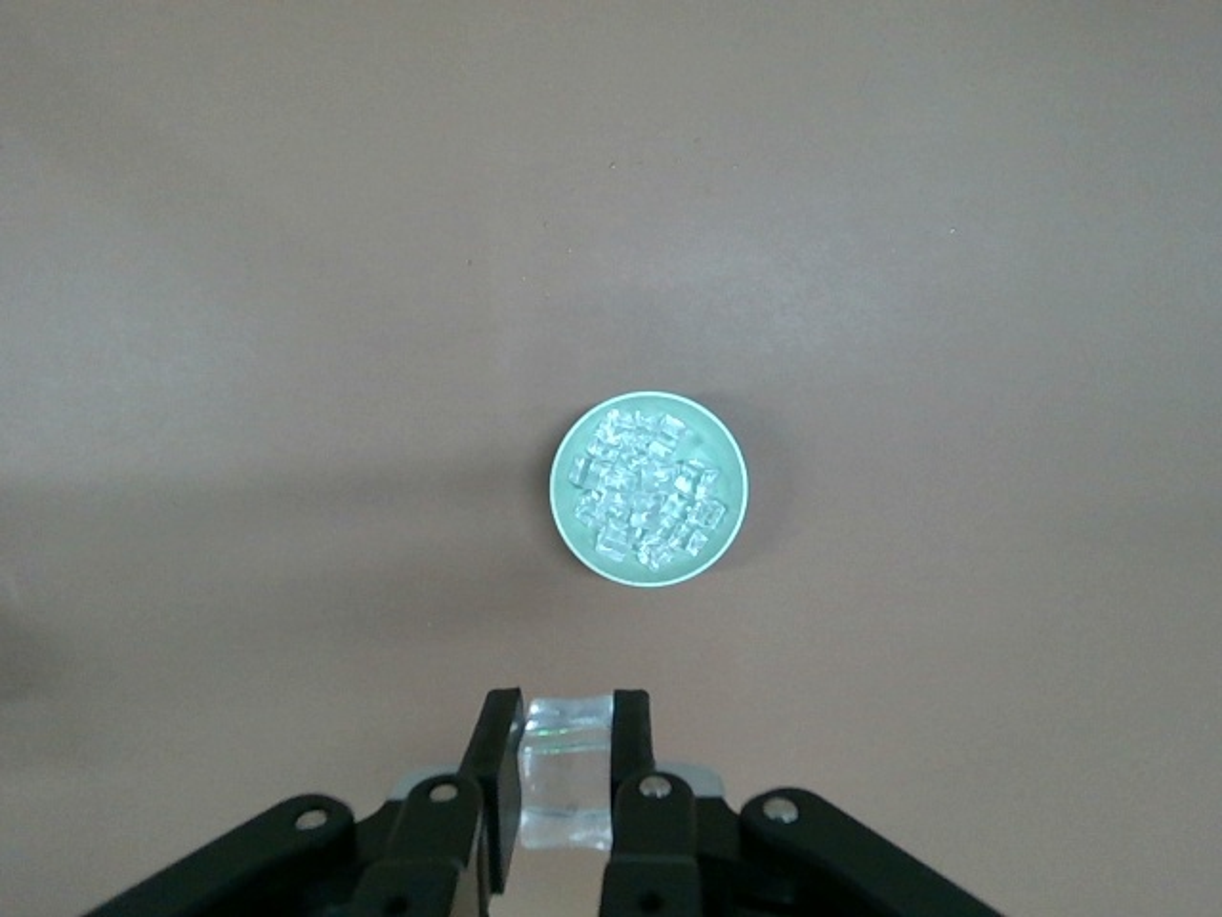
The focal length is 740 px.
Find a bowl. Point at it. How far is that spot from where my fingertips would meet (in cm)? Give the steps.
Where the fingertips would meet: at (566, 730), depth ~ 16.4 cm
Bowl: at (711, 444), depth ~ 52.9 cm
Ahead = object depth - fingertip depth = 52.9 - 16.4 = 36.5 cm
Right of the fingertips ~ 7.9 cm
Down from the fingertips ~ -7.2 cm
Distance = sqrt(ahead**2 + right**2 + down**2) = sqrt(36.5**2 + 7.9**2 + (-7.2)**2) = 38.0 cm
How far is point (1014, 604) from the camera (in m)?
0.562
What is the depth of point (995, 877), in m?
0.590
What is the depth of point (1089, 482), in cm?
55.0
